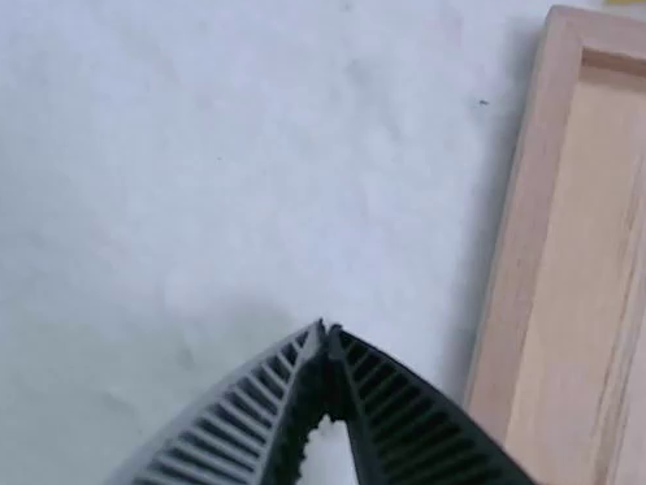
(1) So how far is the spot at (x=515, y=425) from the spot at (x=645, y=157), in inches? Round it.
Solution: I get 3 inches.
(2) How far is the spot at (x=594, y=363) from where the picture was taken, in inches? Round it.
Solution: That's 5 inches.
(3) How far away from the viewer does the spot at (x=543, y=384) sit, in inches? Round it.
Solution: 5 inches or so.
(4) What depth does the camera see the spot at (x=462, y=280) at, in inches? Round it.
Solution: Looks like 5 inches.
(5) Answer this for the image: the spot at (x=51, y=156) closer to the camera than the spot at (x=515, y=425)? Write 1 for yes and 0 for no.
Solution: 0
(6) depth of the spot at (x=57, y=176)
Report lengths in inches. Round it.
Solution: Its depth is about 6 inches.
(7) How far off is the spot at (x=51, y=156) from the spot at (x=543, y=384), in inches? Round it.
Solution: ~5 inches
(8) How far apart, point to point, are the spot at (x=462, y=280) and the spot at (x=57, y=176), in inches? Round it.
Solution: Around 4 inches.
